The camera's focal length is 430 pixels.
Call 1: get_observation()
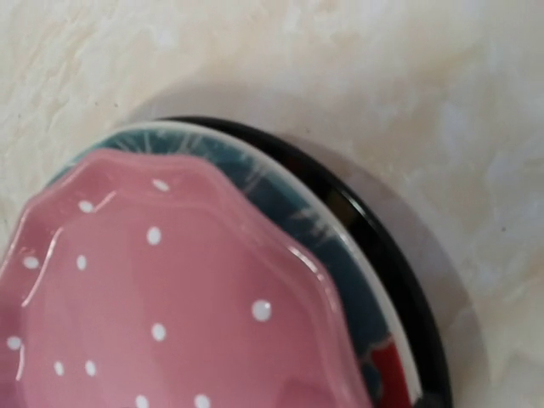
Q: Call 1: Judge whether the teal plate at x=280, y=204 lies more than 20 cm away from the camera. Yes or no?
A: no
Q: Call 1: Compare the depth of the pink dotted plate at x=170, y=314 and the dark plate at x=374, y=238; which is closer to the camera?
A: the dark plate
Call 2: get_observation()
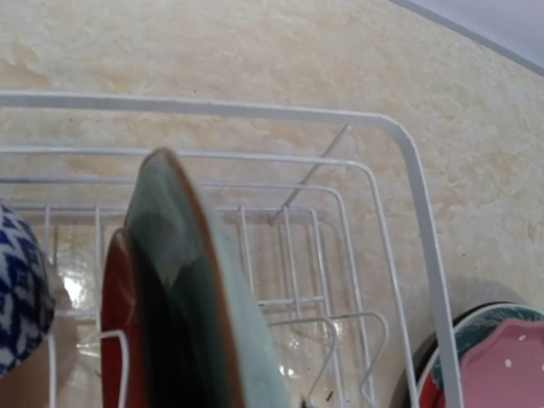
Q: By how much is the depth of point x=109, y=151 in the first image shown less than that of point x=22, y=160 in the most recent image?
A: 10.8 cm
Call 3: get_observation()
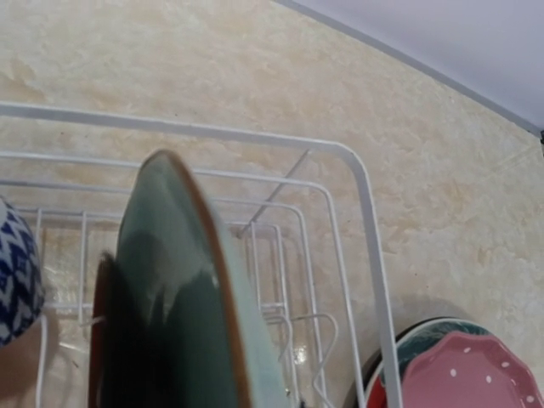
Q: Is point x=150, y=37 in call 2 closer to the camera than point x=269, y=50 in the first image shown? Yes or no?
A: no
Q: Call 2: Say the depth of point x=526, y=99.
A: ~47.7 cm
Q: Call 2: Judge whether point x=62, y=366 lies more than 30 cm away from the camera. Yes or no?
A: no
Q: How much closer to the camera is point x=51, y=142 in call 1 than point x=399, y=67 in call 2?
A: 15.9 cm
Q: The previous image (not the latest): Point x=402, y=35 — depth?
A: ~42.9 cm
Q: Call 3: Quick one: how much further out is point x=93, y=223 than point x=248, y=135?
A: ~6.2 cm
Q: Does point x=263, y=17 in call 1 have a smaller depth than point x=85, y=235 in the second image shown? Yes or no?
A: yes
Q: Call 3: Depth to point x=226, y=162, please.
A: ~35.7 cm
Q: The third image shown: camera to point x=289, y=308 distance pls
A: ~33.0 cm
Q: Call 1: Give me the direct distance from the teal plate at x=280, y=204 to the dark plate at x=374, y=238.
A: ~2.9 cm
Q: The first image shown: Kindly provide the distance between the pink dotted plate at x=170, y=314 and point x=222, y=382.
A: ~3.0 cm
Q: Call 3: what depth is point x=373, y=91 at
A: ~47.1 cm
